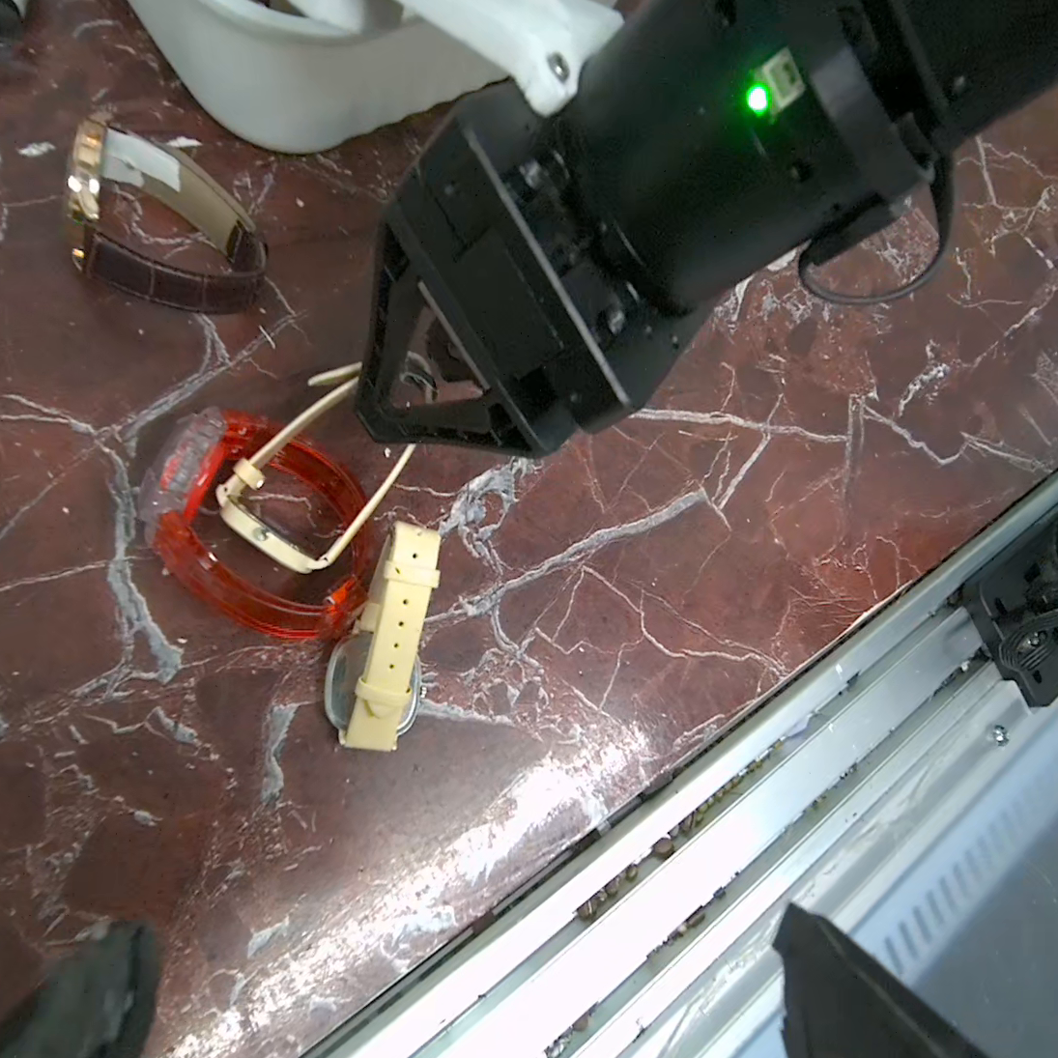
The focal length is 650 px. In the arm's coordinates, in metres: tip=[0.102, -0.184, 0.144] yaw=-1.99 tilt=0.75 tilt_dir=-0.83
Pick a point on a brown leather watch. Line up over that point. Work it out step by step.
Brown leather watch: at (153, 221)
Where the gripper would land: (325, 816)
Gap right in the picture: about -0.072 m
Gap up in the picture: about 0.202 m
Picture right, in the arm's axes = (cos(yaw), sin(yaw)) = (cos(-1.99), sin(-1.99)) = (-0.407, -0.913)
Picture up, in the arm's axes = (-sin(yaw), cos(yaw)) = (0.913, -0.407)
Move = gap right * picture right + gap up * picture up = -0.072 * (-0.407, -0.913) + 0.202 * (0.913, -0.407) = (0.214, -0.016) m
Target = tip + move = (0.102, -0.184) + (0.214, -0.016) = (0.316, -0.200) m
Distance to move = sqrt(0.214^2 + (-0.016)^2) = 0.215 m
Lined up before the move (within 0.02 m)? 0.215 >= 0.02, so no
